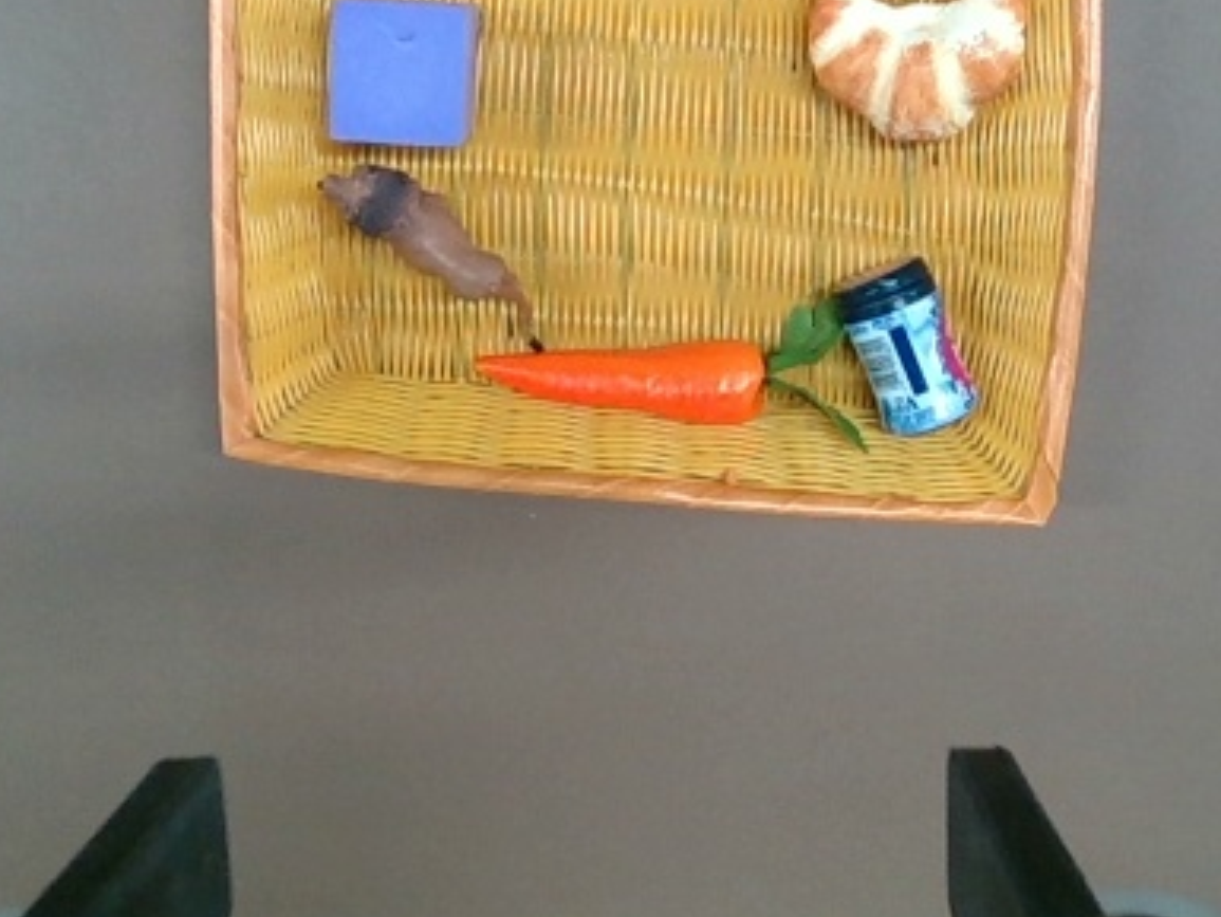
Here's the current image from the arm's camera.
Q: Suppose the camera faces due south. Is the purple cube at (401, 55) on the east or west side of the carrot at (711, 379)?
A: east
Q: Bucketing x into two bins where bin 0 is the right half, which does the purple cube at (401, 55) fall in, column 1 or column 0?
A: column 1
